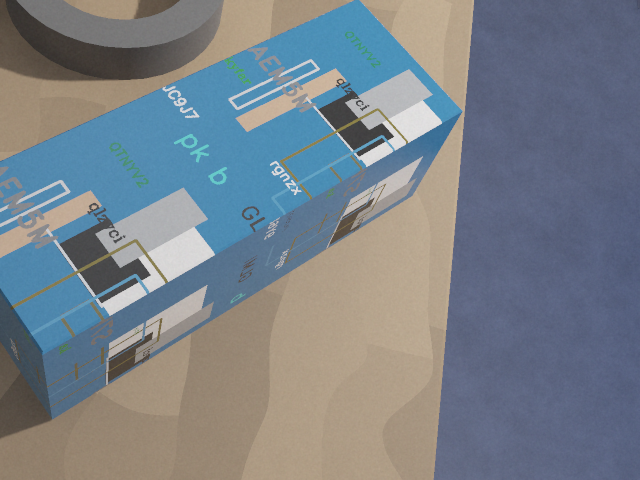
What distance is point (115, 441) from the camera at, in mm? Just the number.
342
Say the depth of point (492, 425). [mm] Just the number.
1412
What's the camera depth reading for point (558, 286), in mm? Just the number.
1575
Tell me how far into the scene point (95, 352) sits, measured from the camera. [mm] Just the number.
311
